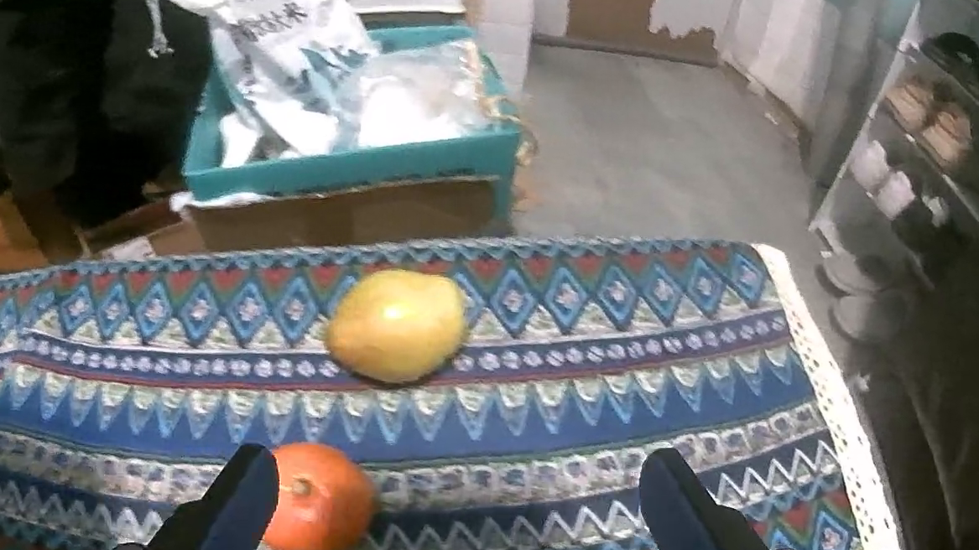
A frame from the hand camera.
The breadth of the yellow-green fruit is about 0.075 meters.
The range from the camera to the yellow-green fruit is 0.277 meters.
